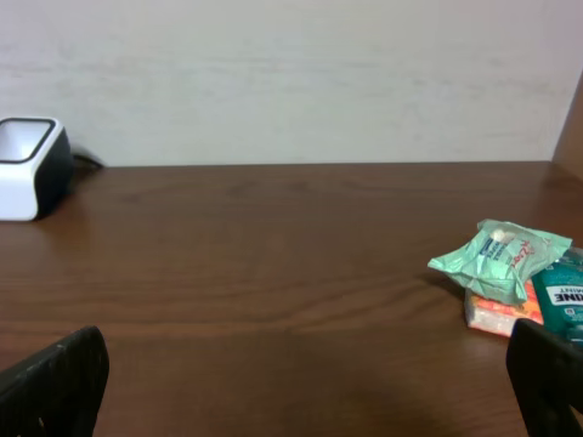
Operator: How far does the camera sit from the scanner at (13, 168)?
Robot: ~41.2 centimetres.
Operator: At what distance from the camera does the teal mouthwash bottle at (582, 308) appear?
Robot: ~30.5 centimetres.
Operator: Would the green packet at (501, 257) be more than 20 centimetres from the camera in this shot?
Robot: Yes.
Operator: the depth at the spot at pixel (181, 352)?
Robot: ~30.5 centimetres.
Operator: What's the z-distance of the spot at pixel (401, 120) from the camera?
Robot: ~59.6 centimetres.
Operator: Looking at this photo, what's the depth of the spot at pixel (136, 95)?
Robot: ~51.8 centimetres.
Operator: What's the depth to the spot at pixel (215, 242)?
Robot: ~43.1 centimetres.
